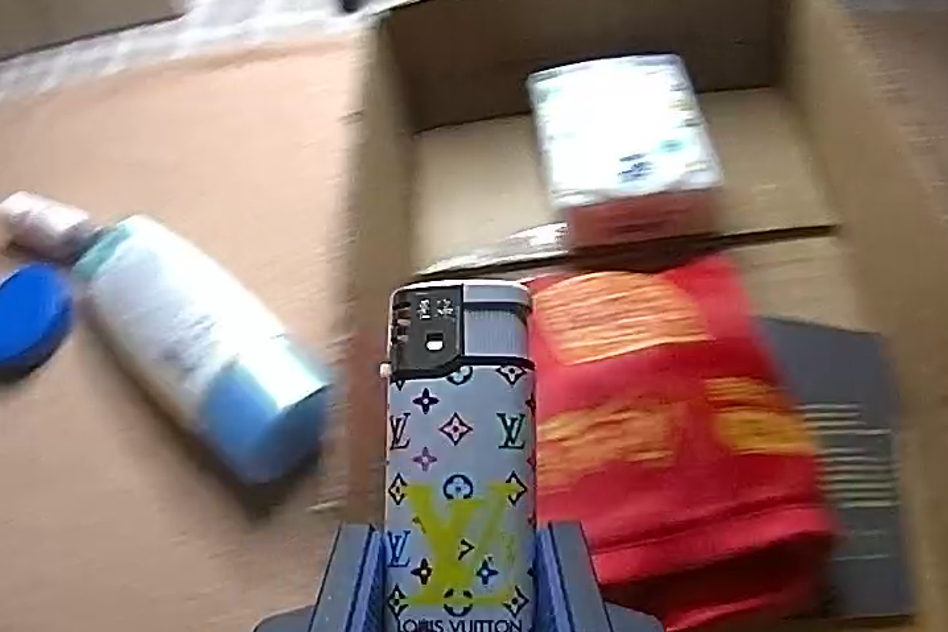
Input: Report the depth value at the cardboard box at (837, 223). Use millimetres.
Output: about 262 mm
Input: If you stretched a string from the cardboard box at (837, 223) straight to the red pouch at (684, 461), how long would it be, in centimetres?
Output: about 13.1 cm
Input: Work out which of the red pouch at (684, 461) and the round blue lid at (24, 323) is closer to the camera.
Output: the red pouch
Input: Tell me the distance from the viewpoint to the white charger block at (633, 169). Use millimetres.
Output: about 253 mm
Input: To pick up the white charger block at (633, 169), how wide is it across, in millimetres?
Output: about 57 mm
